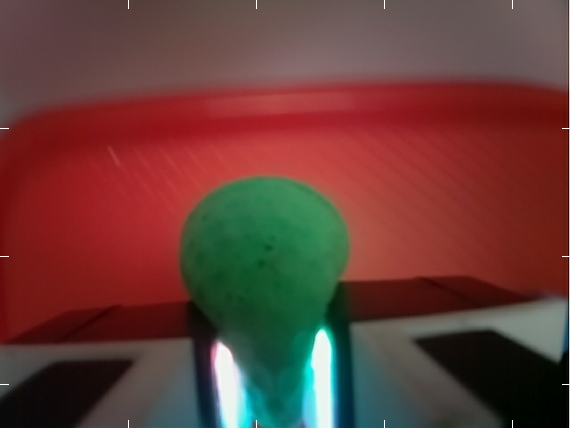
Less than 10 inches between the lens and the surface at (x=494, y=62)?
Yes.
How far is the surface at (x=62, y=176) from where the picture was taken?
5.2 inches.
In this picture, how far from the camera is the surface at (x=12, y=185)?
5.1 inches.
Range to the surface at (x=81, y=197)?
5.2 inches.
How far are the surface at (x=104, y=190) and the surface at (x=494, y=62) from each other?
7.9 inches.
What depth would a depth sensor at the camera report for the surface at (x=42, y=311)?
5.1 inches.
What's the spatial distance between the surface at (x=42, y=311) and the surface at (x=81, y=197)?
2.3 inches.
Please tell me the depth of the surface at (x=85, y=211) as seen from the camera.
5.2 inches.
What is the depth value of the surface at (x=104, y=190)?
5.3 inches.
